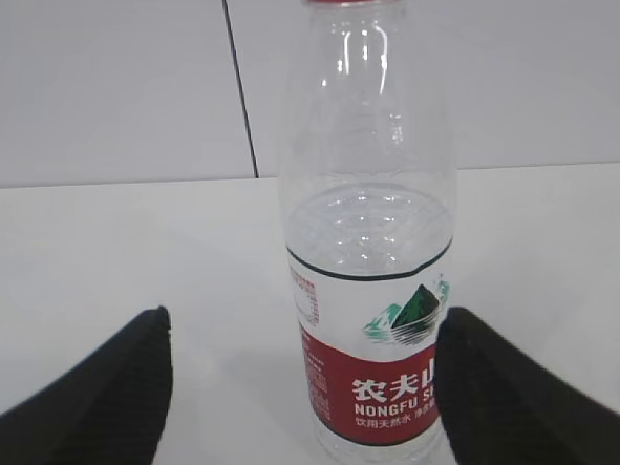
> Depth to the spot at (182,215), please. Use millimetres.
482 millimetres
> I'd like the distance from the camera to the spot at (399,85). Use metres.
0.460 metres
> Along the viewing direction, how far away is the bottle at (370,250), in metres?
0.172 metres
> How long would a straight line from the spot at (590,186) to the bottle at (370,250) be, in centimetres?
35.0 centimetres
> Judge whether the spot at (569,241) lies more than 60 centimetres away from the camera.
nope
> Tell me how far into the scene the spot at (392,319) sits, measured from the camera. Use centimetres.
18.4 centimetres
